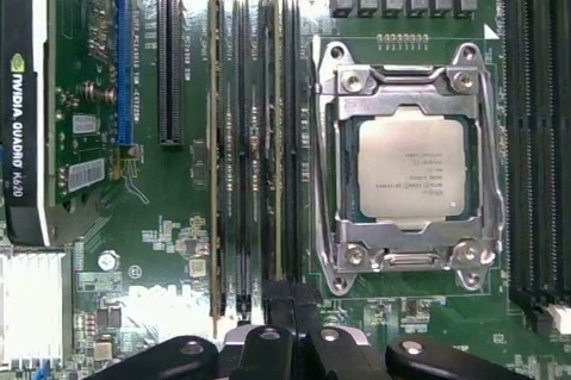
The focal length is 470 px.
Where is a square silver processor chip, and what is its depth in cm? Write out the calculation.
Location: (413, 168)
Edge pixels: (411, 107), (411, 228)
Size in the image = 228 − 107 = 121 px
Real size ≈ 4.8 cm
Distance = focal length × real size / size in the image = 470 × 4.8 / 121 = 18.6 cm
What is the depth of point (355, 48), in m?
0.20
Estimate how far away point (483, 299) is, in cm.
19.6
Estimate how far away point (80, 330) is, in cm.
18.7
